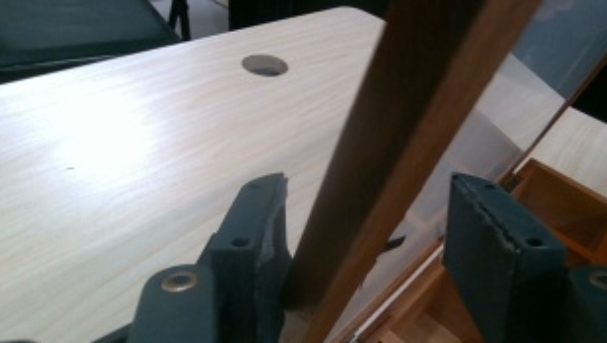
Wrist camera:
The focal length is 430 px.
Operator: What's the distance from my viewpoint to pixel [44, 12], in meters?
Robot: 1.009
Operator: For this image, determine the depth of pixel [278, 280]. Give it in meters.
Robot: 0.085
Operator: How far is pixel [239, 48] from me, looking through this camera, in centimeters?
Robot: 49.0
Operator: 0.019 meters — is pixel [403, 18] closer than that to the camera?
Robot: No.
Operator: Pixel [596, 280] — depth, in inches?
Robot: 2.4
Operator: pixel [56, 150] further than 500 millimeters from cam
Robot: No.
